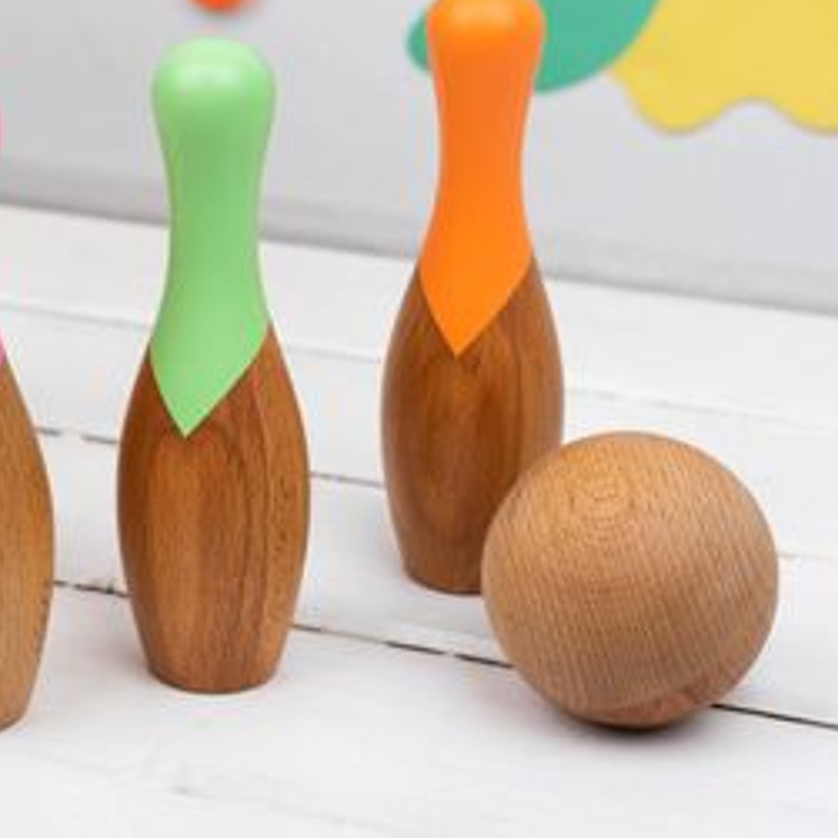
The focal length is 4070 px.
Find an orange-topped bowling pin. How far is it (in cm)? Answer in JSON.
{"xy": [472, 298], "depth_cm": 110.1}
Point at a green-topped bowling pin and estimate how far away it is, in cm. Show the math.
Location: (212, 402)
Edges: (212, 41), (212, 689)
Size in the image = 689 - 41 = 648 px
True size ≈ 16.6 cm
Distance from the camera = focal length · true size / size in the image = 4070 · 16.6 / 648 = 104.3 cm
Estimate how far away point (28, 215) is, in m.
1.42
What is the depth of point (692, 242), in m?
1.36
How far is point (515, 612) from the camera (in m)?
1.03
